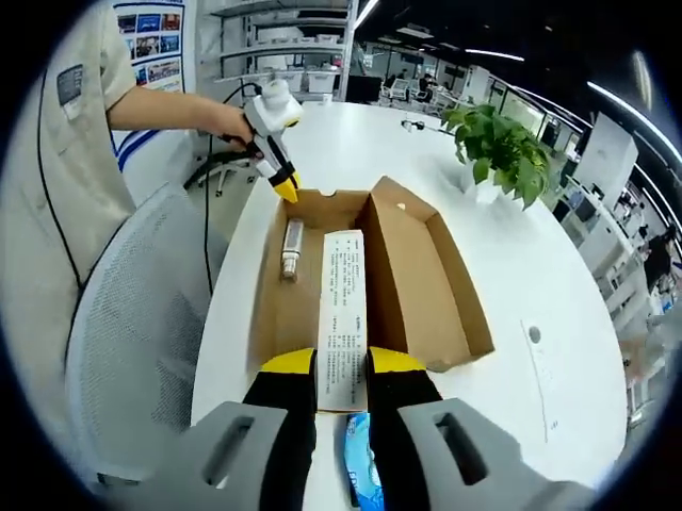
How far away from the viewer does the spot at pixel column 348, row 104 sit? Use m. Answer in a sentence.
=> The spot at pixel column 348, row 104 lies at roughly 1.315 m from the camera.
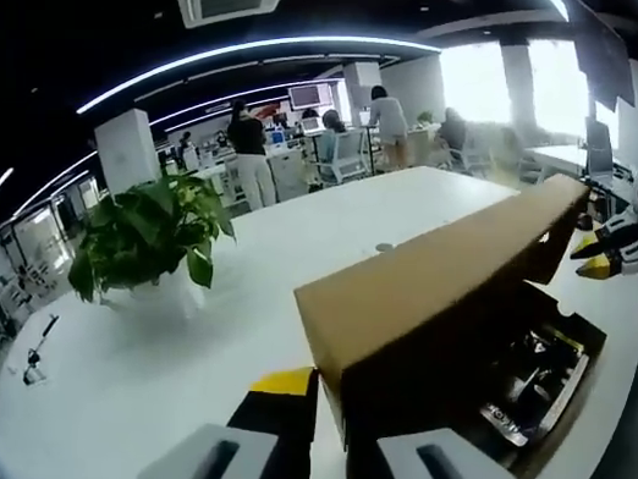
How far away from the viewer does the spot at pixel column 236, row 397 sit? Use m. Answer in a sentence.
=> The spot at pixel column 236, row 397 lies at roughly 0.299 m from the camera.
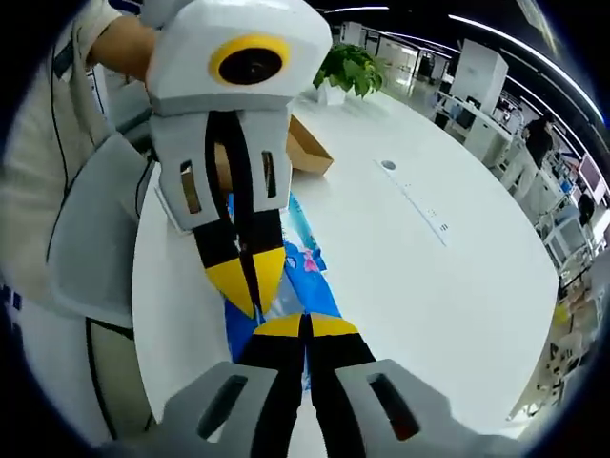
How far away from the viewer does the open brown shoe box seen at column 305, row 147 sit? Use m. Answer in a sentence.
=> The open brown shoe box seen at column 305, row 147 lies at roughly 0.437 m from the camera.
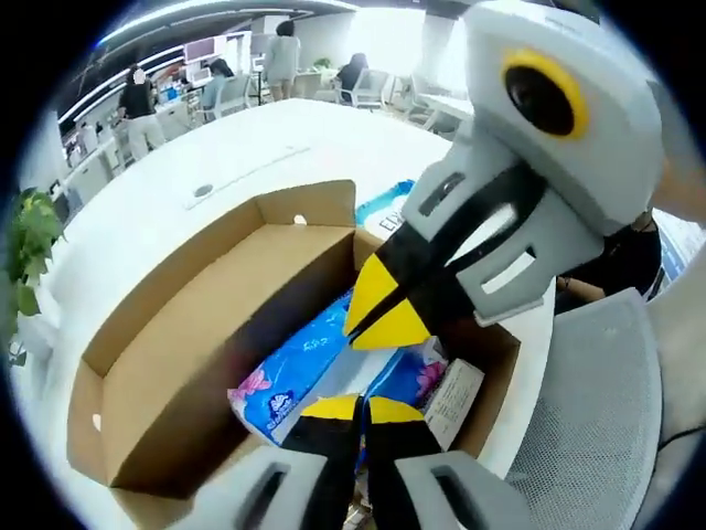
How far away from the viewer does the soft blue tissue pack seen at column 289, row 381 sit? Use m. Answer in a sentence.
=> The soft blue tissue pack seen at column 289, row 381 lies at roughly 0.117 m from the camera.
